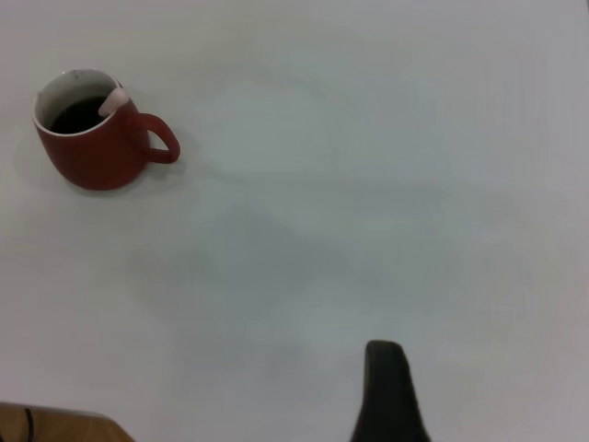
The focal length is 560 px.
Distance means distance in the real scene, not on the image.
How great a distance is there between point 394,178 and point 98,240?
0.981 feet

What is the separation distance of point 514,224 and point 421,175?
0.100 meters

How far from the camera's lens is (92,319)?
502mm

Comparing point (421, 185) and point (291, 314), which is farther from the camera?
point (421, 185)

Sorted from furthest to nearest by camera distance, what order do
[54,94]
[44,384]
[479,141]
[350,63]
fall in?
[350,63] > [479,141] > [54,94] > [44,384]

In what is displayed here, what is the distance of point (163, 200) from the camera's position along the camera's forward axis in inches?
22.12

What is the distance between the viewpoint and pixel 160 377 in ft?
1.563

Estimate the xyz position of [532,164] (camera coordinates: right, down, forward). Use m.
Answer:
(0.248, -0.063, 0.577)

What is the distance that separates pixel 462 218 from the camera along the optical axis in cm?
54.7

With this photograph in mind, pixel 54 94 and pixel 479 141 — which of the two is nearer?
pixel 54 94

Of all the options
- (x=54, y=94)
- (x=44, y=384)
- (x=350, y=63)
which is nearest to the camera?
(x=44, y=384)

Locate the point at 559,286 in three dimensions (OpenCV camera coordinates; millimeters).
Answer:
(244, 55, 512)

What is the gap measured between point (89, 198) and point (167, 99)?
14.3 cm

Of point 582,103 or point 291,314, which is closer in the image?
point 291,314

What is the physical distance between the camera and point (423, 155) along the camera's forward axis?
0.584 metres

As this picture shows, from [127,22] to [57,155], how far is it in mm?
246

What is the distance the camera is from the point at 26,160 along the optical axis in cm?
58.7

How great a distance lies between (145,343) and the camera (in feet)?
1.610

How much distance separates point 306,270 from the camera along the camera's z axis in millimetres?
522

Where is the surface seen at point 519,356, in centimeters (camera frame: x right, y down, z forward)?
(19.6, 11.2, 48.2)

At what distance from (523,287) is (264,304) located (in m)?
0.235

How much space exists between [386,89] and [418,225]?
174mm

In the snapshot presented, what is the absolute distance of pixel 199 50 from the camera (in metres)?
0.661
